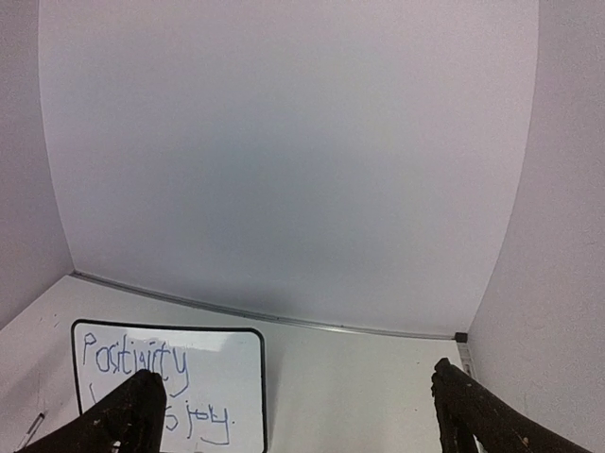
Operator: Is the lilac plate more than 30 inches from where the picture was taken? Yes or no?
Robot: This photo doesn't show any lilac plate.
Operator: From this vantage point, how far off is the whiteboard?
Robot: Approximately 16.8 inches.
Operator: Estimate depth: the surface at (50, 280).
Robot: Around 31.5 inches.
